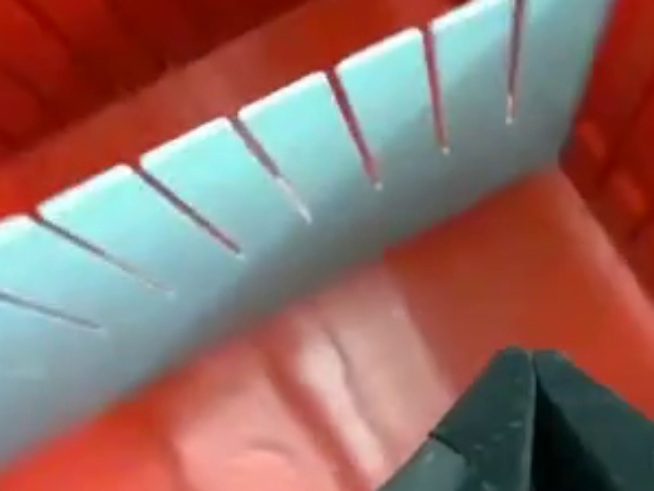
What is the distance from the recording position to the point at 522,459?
67 millimetres

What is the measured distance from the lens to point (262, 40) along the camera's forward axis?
14.89 inches

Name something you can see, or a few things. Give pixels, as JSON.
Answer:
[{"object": "slotted grey divider", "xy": [238, 188]}]

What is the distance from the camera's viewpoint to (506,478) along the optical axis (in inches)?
2.48

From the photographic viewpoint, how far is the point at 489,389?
8.6 cm

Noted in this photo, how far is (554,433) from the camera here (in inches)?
3.16

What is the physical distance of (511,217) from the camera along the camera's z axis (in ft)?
1.08

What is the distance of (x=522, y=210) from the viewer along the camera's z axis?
1.074 ft

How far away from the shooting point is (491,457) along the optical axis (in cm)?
6.8
